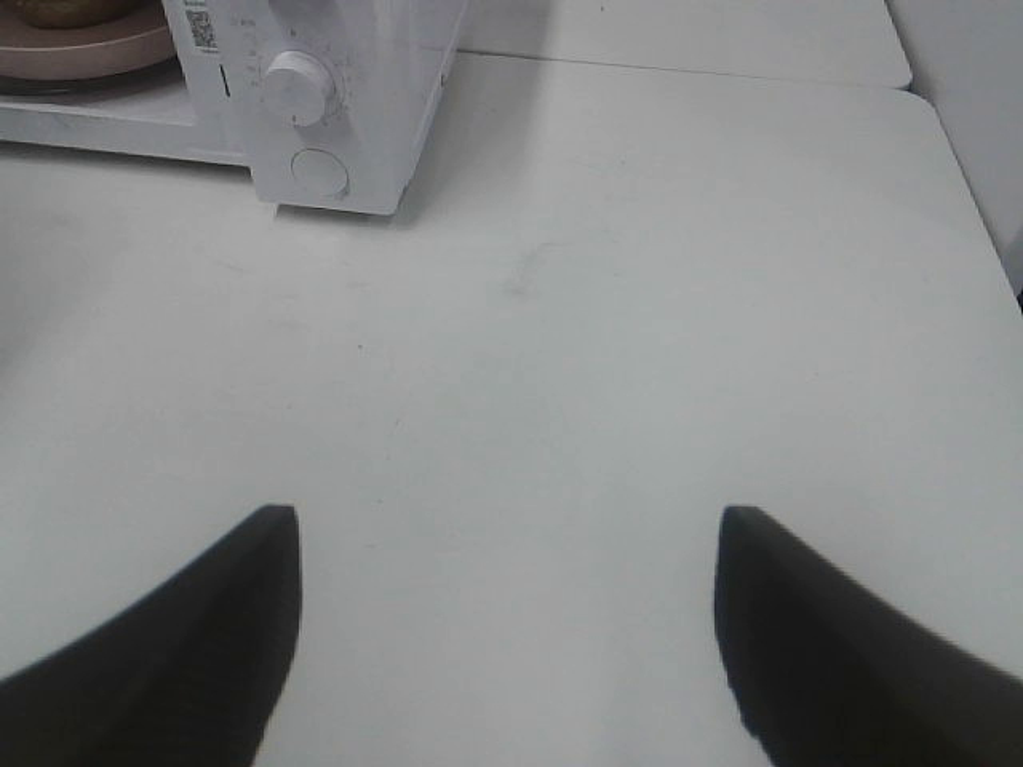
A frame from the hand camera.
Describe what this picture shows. A mostly empty white surface with part of a white appliance with a dial at the upper left, a pinkish-brown dish beside it, and two dark, blurry gripper fingers at the bottom.
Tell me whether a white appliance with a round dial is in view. Yes, it is.
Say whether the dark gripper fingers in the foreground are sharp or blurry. They are blurry.
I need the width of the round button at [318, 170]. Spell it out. four centimetres
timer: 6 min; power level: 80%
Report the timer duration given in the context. 6 min
